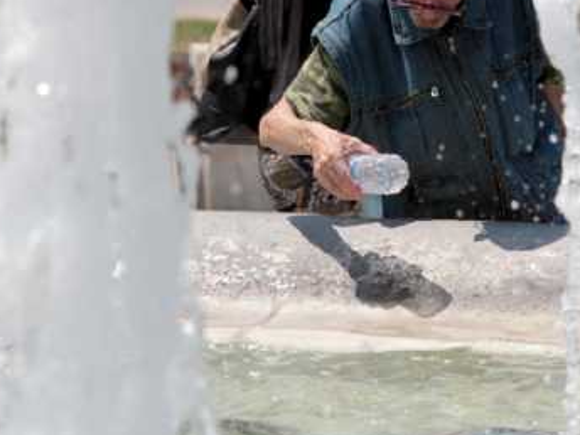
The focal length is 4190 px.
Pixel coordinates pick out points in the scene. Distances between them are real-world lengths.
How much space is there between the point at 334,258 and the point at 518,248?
0.42m

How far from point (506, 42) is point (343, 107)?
37 cm

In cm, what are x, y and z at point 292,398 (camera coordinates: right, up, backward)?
(0, -33, -760)

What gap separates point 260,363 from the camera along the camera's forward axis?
26.5ft

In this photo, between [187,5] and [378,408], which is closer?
[378,408]

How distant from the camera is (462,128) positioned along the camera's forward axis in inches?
348

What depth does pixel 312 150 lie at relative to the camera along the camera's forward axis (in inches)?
335

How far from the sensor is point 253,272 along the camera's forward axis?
346 inches

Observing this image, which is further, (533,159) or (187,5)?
(187,5)

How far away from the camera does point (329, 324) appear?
28.0 ft

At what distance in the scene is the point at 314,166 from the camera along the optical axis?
336 inches

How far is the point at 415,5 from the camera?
8.63 metres

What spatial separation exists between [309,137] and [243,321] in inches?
16.0

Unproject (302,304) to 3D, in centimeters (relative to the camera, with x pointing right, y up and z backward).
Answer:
(3, -18, -867)

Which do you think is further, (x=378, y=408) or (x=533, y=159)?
(x=533, y=159)

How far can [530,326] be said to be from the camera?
838 cm

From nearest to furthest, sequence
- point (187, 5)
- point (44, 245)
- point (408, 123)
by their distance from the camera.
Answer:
point (44, 245) < point (408, 123) < point (187, 5)

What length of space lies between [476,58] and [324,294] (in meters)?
0.60

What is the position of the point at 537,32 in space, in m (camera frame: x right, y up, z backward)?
(0.53, 0.40, -8.99)

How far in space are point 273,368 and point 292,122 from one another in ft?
2.76

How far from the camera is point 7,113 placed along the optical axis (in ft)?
14.3

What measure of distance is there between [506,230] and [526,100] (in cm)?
43

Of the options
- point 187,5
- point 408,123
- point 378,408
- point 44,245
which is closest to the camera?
point 44,245
